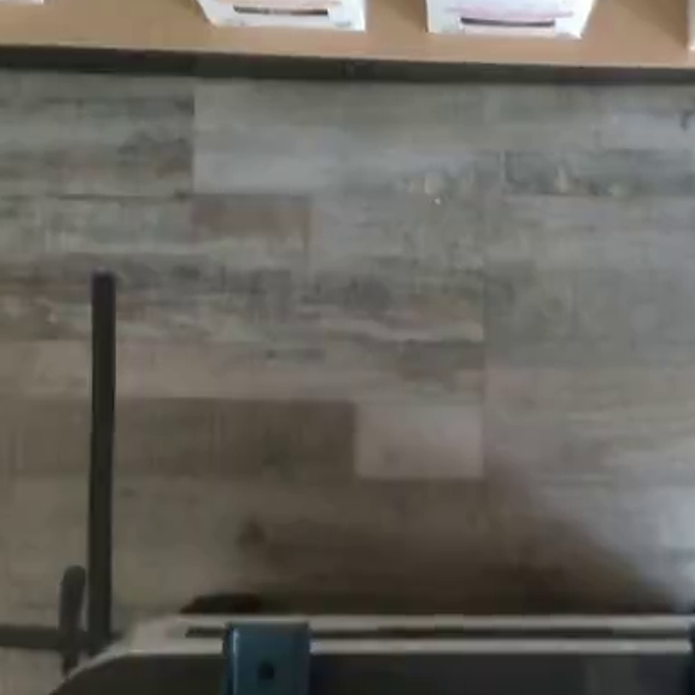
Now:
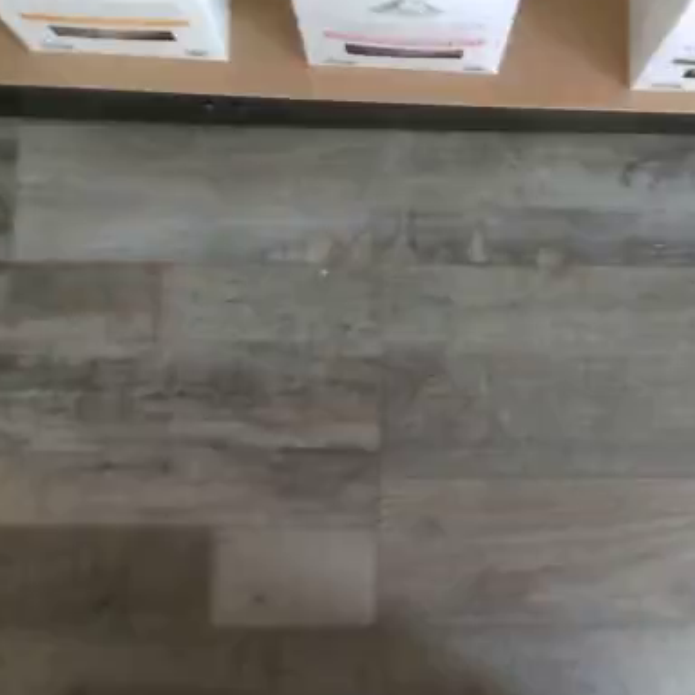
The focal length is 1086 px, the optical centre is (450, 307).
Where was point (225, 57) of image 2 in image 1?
[363, 27]
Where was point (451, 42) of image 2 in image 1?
[546, 14]
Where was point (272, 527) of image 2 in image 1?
[399, 403]
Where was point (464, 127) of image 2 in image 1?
[551, 82]
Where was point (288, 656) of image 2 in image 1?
[413, 502]
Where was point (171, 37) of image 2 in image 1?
[325, 13]
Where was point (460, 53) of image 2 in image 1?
[552, 23]
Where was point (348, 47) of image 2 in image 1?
[463, 20]
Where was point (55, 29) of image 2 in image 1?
[236, 8]
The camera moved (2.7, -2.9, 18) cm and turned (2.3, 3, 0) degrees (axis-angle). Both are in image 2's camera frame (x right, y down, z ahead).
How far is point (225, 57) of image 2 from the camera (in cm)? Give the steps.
Match in image 1: (363, 27)
Lens distortion: small
Corrected for the turn = (363, 27) rotated by (-2.3, -3, 0) degrees = (307, 72)
Shift in x = 307 − 225 = 82 px
Pixels from centre = 307 − 450 = -143 px
Depth = (focal length × move right − pixels from centre × move ahead) ÷ shift = (1086 × 2.7 − (-143) × 18) ÷ 82 = (2932.2 − (-2574)) ÷ 82 = 5506.2 ÷ 82 = 67.1 cm
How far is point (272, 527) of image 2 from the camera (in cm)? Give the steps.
Match in image 1: (399, 403)
Lens distortion: small
Corrected for the turn = (399, 403) rotated by (-2.3, -3, 0) degrees = (341, 448)
Shift in y = 448 − 527 = -79 px
Pixels from centre = 448 − 307 = 141 px
Depth = (focal length × move down − pixels from centre × move ahead) ÷ shift = (1086 × (-2.9) − 141 × 18) ÷ (-79) = (-3149.4 − 2538) ÷ (-79) = -5687.4 ÷ (-79) = 72.0 cm
